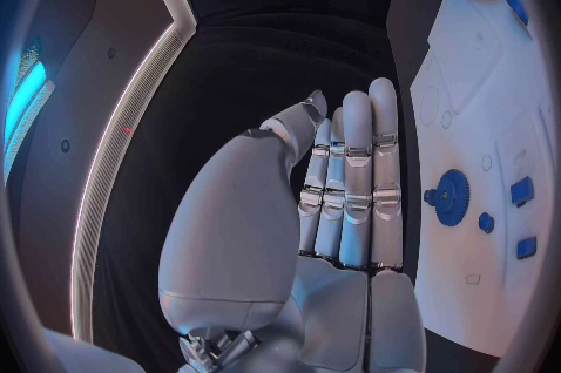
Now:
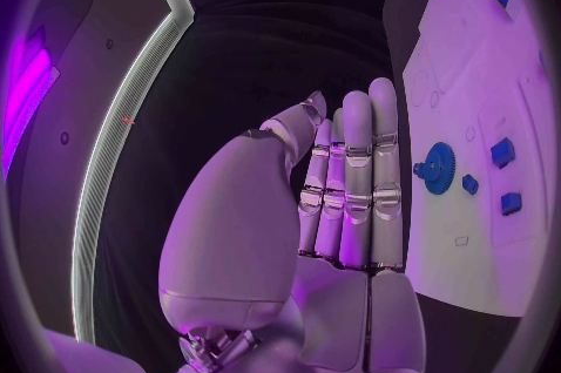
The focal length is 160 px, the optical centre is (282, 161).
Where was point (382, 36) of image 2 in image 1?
[385, 47]
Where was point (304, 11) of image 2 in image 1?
[306, 22]
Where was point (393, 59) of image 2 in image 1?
[399, 72]
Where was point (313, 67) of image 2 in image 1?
[316, 80]
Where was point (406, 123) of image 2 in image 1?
[415, 143]
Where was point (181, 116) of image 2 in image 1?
[181, 129]
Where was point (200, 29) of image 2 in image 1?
[202, 41]
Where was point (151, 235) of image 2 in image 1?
[150, 248]
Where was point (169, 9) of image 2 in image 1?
[171, 20]
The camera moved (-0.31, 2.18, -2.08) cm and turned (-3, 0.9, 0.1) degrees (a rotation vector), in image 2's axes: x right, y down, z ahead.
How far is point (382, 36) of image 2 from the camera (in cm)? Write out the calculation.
Same point in image 1: (385, 47)
Lens distortion: too large to triangulate
Estimated depth: about 74.3 cm
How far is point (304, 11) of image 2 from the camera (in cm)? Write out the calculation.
Same point in image 1: (306, 22)
Lens distortion: too large to triangulate
Estimated depth: about 95.5 cm
